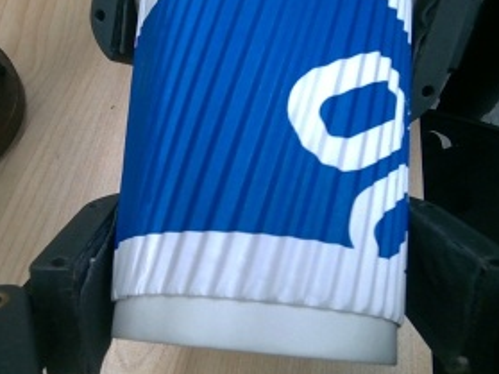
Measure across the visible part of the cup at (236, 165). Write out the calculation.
Physical size ≈ 5.0 cm
Endpoints: (124, 160), (406, 173)
Apparent size = √((406 − 124)² + (173 − 160)²) = 282 px
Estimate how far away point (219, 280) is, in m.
0.06
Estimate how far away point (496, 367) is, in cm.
6.5
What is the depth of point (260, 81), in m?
0.06
